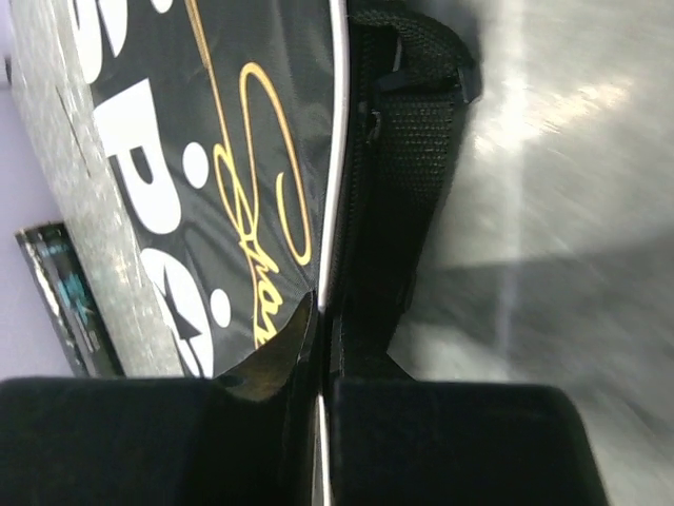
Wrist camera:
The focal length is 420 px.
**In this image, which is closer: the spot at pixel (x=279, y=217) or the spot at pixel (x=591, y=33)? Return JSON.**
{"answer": "spot at pixel (x=591, y=33)"}

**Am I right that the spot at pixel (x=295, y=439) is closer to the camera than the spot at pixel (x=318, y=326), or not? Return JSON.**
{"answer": true}

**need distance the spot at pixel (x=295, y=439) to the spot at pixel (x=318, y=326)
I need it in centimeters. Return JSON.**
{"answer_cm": 5.0}

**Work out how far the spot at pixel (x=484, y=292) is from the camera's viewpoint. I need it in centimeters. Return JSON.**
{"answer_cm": 12.3}

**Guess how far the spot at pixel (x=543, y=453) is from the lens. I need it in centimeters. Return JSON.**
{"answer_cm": 2.9}

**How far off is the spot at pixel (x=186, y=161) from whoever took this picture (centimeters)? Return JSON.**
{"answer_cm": 22.2}

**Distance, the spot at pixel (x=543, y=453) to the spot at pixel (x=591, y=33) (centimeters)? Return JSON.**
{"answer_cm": 9.0}

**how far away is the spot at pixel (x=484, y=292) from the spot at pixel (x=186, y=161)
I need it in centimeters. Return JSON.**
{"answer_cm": 17.2}

